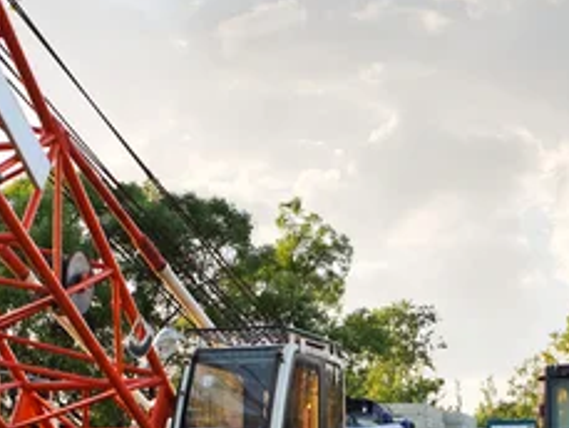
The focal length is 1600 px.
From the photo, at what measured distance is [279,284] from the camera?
4715cm

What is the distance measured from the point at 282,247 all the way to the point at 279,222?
115 centimetres

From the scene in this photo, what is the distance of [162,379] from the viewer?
14618 millimetres

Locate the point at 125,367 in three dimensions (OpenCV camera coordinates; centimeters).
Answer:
(-145, 140, 1465)

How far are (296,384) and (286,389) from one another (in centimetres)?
23

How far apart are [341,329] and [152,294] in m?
9.12

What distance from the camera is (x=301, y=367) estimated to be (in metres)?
13.1

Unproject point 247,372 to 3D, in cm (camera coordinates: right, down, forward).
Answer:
(-30, 128, 1296)

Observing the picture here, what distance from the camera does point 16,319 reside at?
13.9 m

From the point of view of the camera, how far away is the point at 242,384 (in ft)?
42.4

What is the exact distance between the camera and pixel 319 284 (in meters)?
51.7

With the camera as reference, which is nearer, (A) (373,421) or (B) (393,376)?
(A) (373,421)

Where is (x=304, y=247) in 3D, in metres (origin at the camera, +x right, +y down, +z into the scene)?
(0.65, 1.10, 52.15)

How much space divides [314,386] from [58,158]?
301 centimetres

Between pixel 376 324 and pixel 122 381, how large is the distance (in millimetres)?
39444

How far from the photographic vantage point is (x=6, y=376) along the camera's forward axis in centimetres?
1527

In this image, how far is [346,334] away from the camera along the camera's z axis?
5012cm

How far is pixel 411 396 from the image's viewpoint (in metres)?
58.7

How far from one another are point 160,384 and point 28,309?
5.29ft
